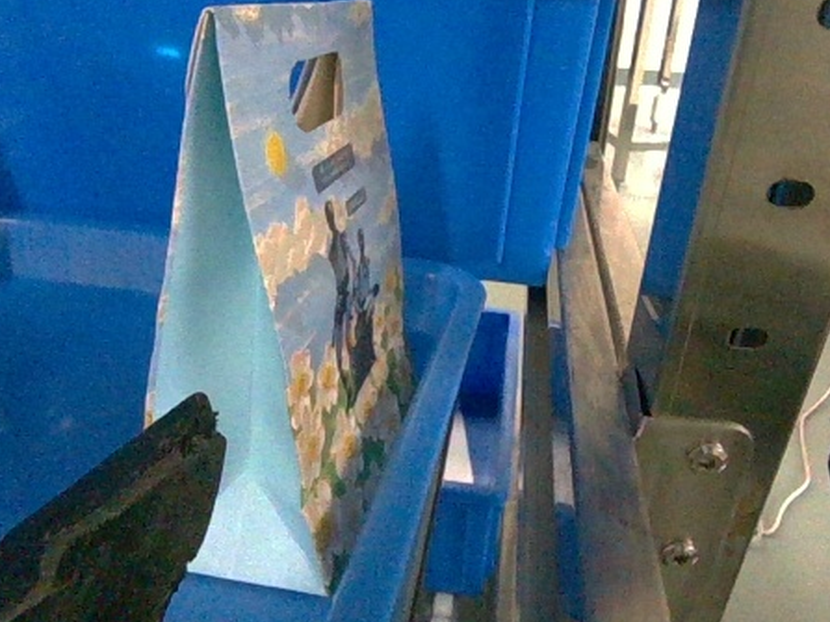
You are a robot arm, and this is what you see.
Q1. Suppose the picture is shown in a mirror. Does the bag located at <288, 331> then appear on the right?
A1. yes

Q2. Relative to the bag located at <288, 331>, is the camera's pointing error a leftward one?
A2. no

